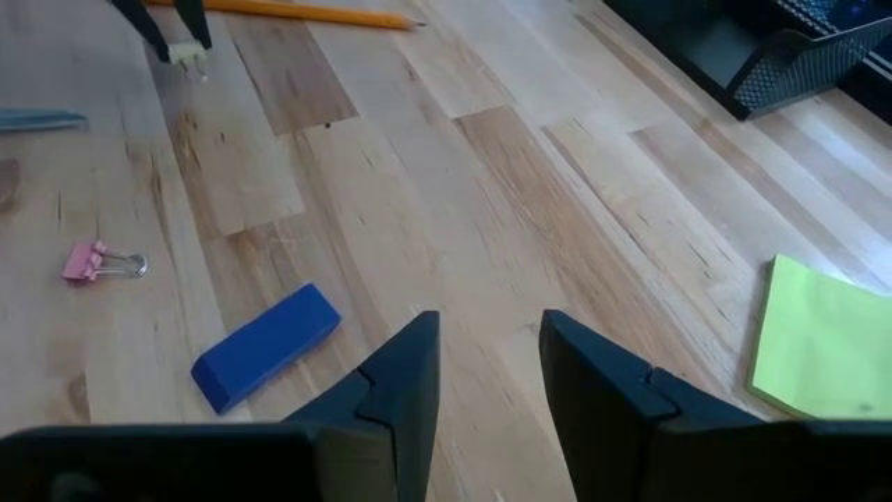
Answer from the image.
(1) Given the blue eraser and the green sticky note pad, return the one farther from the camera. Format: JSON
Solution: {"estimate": "green sticky note pad"}
